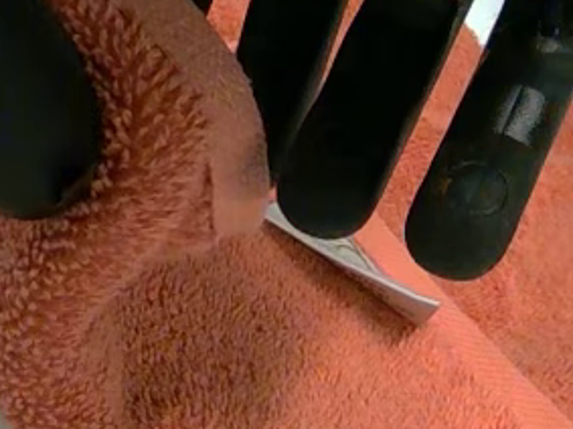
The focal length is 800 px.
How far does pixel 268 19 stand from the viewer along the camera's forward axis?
0.14 m

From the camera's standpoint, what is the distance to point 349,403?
199 millimetres

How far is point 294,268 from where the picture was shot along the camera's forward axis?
0.708 feet

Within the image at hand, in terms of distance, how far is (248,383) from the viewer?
182mm

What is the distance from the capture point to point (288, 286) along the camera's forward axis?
21.0cm

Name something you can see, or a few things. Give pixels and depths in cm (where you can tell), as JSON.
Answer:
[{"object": "towel", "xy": [383, 425], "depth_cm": 20.2}, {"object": "small white label", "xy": [353, 262]}]

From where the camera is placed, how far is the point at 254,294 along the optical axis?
0.655ft

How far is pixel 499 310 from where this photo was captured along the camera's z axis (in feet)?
0.94

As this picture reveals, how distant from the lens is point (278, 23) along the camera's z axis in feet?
0.45

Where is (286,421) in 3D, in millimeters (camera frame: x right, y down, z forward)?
(0, 48, 182)
